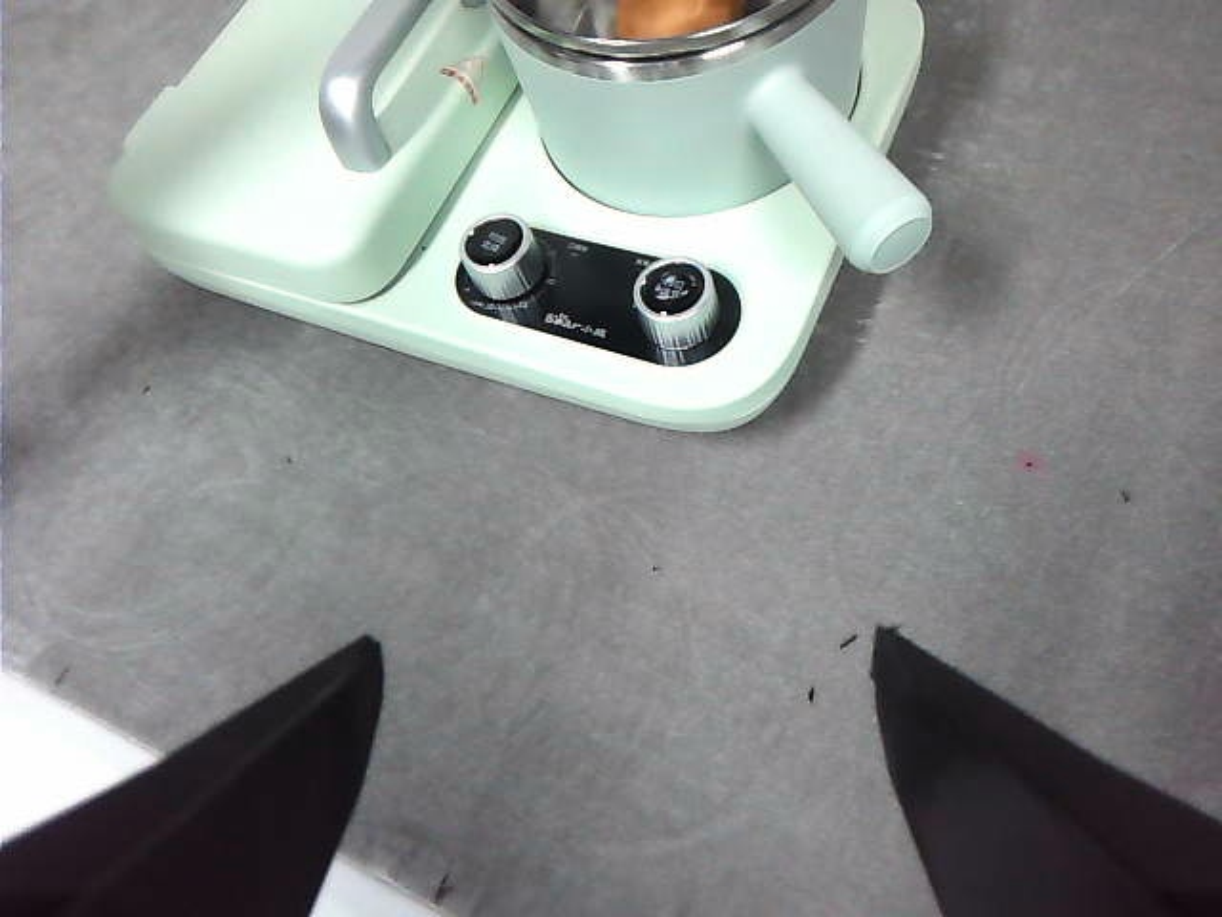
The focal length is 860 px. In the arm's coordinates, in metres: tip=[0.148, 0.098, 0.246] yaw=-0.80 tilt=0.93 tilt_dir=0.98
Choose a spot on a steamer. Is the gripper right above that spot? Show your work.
Steamer: pixel (669, 115)
Spot straight below the gripper: (789, 845)
Error right in the image ~ -0.012 m
Error up in the image ~ 0.246 m
Image right, in the arm's axes = (cos(yaw), sin(yaw)) = (cos(-0.80), sin(-0.80)) = (0.697, -0.717)
Image up, in the arm's axes = (-sin(yaw), cos(yaw)) = (0.717, 0.697)
Move = error right * image right + error up * image up = -0.012 * (0.697, -0.717) + 0.246 * (0.717, 0.697) = (0.168, 0.180) m
Goal = tip + move = (0.148, 0.098) + (0.168, 0.180) = (0.316, 0.278) m
Length of the move = sqrt(0.168**2 + 0.180**2) = 0.246 m
Lined up (within 0.02 m)? 0.246 >= 0.02, so no
